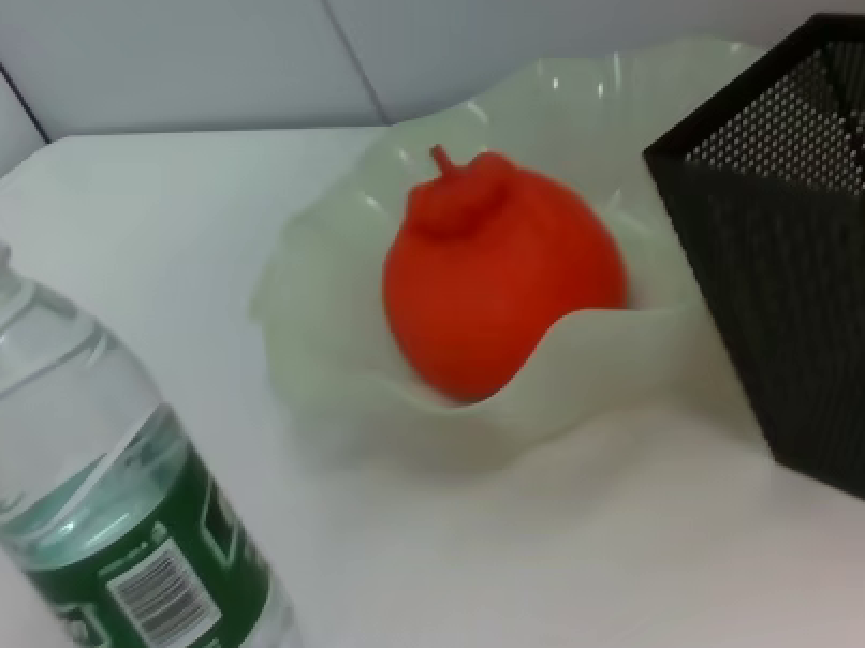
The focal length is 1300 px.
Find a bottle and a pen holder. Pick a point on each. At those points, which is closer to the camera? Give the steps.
Bottle: pixel (93, 507), depth: about 35.1 cm
Pen holder: pixel (855, 269), depth: about 29.9 cm
Compare the depths: 29.9 < 35.1
Closer to the camera: pen holder
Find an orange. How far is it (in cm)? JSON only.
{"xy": [501, 269], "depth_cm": 45.3}
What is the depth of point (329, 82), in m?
0.776
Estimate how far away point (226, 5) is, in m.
0.796
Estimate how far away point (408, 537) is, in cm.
43.0
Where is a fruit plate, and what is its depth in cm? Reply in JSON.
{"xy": [318, 357], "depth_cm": 47.8}
